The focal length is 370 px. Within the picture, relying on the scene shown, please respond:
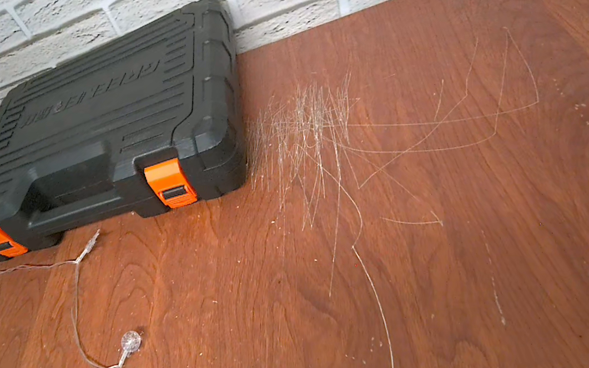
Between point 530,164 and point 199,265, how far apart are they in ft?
0.899

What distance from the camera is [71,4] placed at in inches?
18.49

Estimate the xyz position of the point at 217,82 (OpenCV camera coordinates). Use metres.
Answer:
(-0.080, -0.094, 0.374)

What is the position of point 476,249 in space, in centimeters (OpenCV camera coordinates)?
(12.3, 4.4, 29.5)

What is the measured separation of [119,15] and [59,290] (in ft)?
1.149

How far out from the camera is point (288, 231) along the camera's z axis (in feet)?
1.101

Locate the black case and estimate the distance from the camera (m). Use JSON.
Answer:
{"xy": [104, 126], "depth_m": 0.375}

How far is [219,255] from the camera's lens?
338 mm

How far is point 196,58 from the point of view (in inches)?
15.98

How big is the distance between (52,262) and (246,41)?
379mm

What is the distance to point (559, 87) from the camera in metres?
0.364

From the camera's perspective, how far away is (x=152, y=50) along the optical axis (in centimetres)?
44.6

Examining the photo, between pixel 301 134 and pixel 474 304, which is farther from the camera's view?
pixel 301 134

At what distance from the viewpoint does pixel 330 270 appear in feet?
1.008

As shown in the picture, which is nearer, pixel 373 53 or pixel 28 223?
pixel 28 223

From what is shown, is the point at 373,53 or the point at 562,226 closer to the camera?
the point at 562,226

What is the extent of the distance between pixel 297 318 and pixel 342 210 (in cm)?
9.7

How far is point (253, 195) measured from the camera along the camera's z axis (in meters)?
0.370
